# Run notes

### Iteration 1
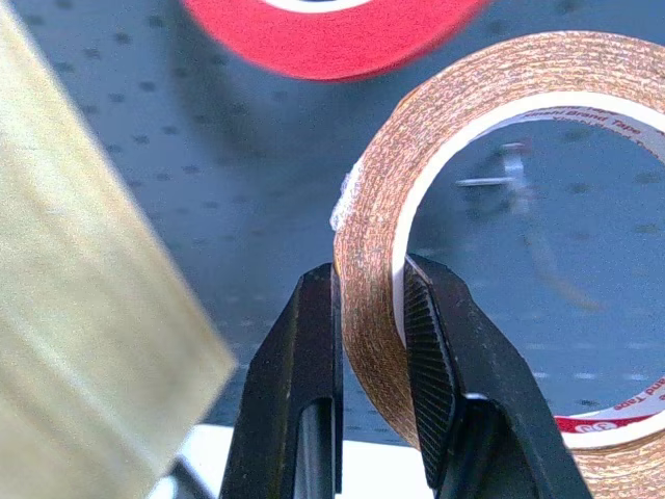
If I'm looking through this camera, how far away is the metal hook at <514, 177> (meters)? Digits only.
0.187
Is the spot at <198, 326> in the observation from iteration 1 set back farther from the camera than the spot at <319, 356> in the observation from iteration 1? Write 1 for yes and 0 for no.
1

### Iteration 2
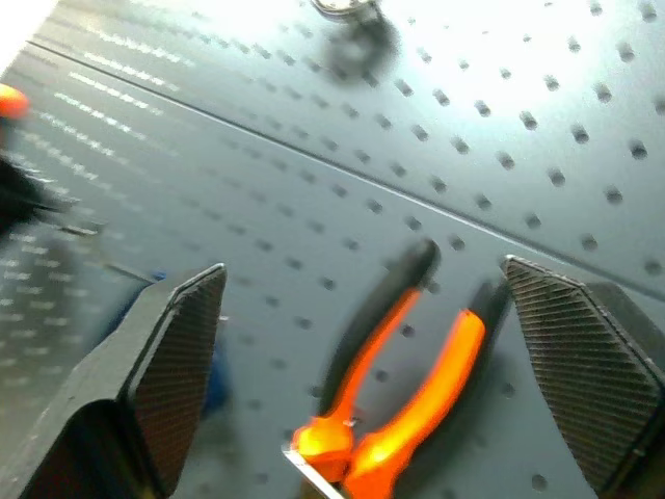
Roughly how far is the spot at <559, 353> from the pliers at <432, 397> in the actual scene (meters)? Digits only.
0.085
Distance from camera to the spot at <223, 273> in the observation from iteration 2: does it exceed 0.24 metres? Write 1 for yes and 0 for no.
0
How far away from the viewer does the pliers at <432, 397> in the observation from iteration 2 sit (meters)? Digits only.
0.158
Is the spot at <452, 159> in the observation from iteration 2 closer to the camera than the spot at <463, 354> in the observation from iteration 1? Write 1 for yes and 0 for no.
0
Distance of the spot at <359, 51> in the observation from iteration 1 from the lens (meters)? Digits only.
0.121
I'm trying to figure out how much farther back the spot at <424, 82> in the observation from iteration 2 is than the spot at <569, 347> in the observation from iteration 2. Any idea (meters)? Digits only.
0.156
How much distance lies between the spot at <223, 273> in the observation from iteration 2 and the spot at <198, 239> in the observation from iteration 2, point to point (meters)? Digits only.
0.172
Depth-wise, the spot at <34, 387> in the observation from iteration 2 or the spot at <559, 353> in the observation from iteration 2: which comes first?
spot at <559, 353> in the observation from iteration 2
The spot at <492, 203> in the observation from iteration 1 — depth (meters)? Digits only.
0.196
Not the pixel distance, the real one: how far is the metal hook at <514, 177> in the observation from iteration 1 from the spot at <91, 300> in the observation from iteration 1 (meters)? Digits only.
0.252
